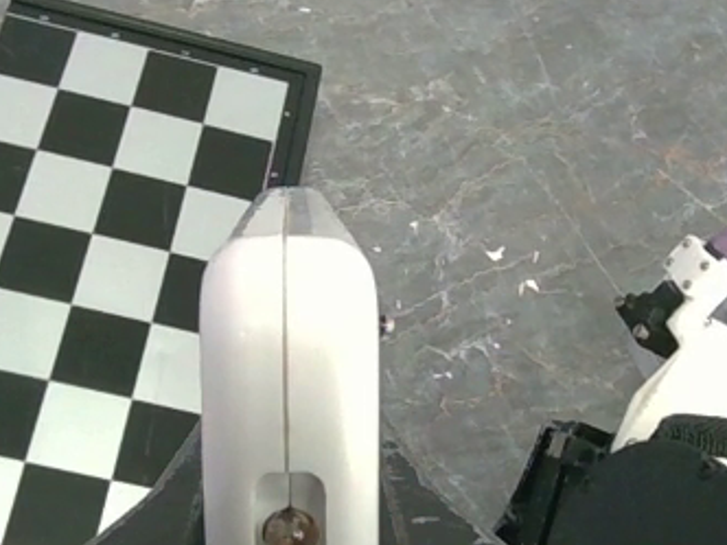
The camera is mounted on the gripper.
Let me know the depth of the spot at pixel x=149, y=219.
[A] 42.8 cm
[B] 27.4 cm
[A] 42.8 cm
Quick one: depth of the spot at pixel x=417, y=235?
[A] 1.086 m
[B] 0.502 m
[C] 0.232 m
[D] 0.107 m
[B] 0.502 m
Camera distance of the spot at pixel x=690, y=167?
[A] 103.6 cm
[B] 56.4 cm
[B] 56.4 cm
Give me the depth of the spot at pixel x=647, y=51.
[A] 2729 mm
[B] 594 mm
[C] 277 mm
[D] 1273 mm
[B] 594 mm
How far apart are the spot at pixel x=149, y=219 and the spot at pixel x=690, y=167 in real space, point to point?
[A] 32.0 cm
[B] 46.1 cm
[A] 32.0 cm
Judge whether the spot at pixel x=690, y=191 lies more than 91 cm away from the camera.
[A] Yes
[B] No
[B] No
